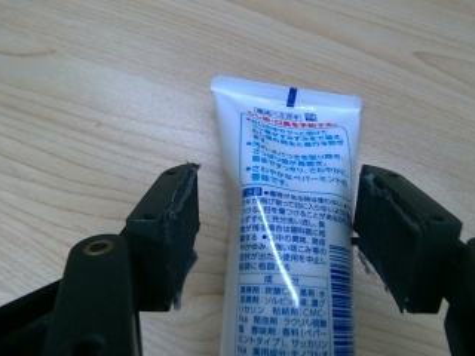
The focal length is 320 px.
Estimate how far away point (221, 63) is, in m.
0.145
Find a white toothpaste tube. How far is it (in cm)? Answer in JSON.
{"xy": [288, 126], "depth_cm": 11.6}
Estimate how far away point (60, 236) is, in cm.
12.2
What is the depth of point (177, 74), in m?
0.142
